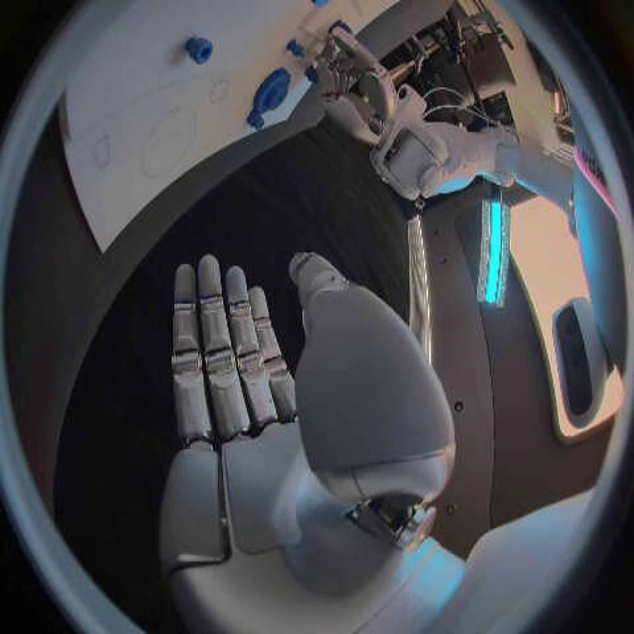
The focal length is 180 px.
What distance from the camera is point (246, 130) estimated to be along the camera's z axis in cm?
20.6

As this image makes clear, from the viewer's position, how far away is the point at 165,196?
0.16m

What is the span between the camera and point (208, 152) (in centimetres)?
16.8

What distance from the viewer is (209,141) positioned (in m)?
0.15

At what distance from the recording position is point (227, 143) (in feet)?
0.63

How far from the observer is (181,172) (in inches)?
5.83

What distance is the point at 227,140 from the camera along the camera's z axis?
188 millimetres

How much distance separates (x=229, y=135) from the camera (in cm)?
18.0

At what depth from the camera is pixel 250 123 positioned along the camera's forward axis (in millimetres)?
191
